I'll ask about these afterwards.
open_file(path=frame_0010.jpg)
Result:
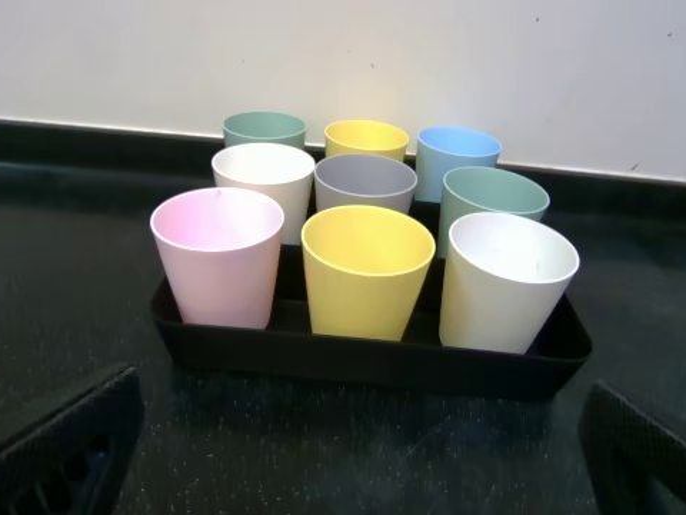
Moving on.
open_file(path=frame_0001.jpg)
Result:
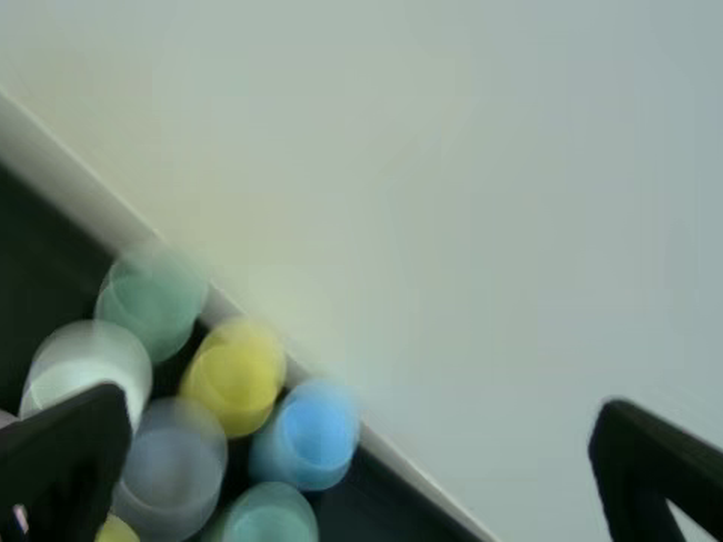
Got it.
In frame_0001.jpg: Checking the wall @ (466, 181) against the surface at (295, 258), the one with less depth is the wall @ (466, 181).
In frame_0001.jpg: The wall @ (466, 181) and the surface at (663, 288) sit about 14.3cm from each other.
